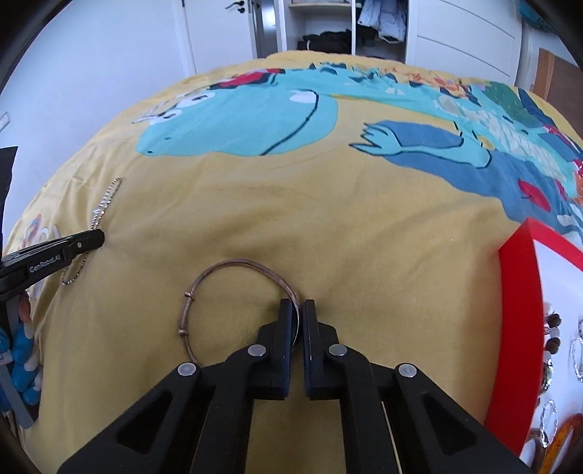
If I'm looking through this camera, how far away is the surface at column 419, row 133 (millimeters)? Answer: 207 mm or so.
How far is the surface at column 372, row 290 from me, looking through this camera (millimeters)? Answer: Roughly 113 mm from the viewpoint.
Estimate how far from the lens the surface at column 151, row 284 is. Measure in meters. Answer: About 0.121 m.
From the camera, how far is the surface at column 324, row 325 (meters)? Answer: About 0.097 m.
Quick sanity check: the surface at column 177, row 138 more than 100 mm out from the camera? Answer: Yes.
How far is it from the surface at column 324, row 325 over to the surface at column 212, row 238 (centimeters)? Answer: Straight line: 8.9 cm.
